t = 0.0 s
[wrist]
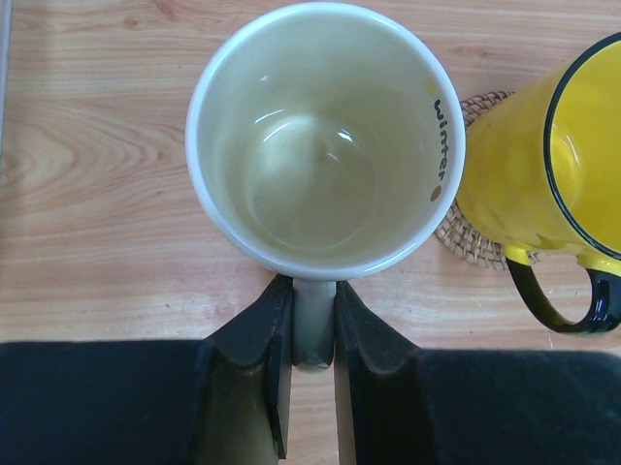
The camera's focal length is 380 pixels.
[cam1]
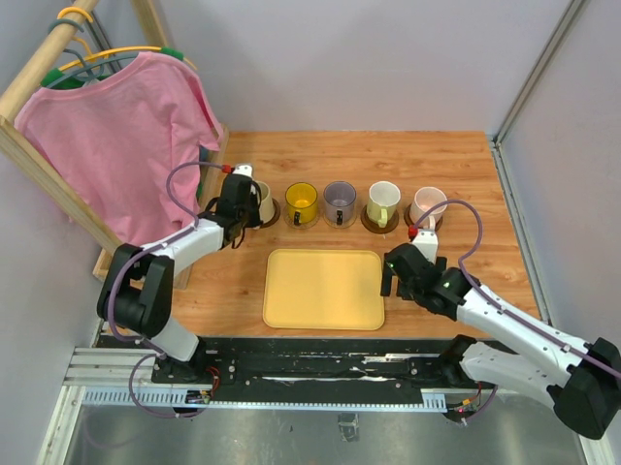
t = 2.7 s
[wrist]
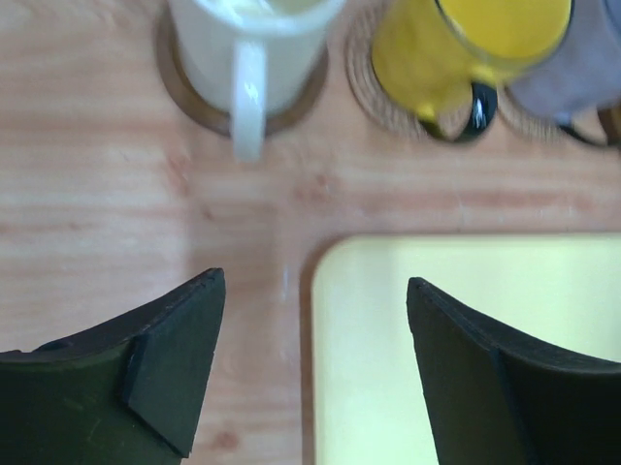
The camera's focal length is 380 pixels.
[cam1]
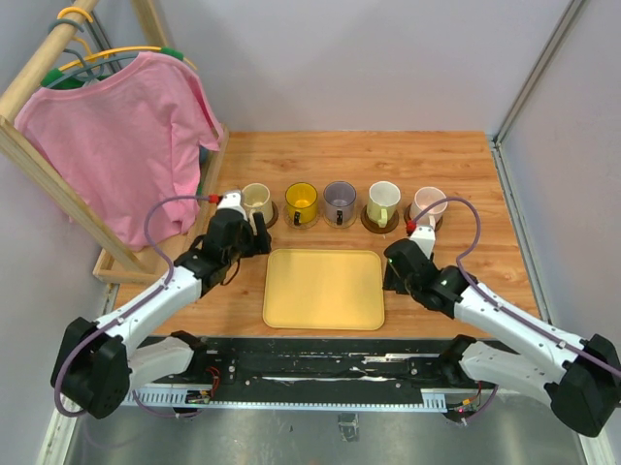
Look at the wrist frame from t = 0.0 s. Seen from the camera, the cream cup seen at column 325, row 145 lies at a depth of 15.0 centimetres.
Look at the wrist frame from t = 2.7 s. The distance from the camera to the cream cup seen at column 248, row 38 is 15.3 centimetres.
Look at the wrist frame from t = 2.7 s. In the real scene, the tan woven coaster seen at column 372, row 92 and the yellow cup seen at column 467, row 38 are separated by 9.0 centimetres, point to point.
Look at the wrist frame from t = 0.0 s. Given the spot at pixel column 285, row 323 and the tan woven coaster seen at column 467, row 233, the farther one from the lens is the tan woven coaster seen at column 467, row 233.
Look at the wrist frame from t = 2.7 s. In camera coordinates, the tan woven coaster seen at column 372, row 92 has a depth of 26.6 centimetres.
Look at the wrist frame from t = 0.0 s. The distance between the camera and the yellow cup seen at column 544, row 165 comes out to 13.6 centimetres.
